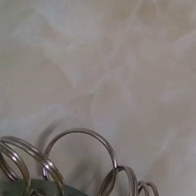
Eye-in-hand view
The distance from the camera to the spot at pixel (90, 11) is 12.7 centimetres.
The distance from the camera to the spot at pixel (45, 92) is 11.6 centimetres.
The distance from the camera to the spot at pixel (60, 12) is 12.5 centimetres.
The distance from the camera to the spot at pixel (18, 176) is 10.7 centimetres.
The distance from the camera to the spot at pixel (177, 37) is 13.0 centimetres.
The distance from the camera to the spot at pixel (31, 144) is 11.0 centimetres.
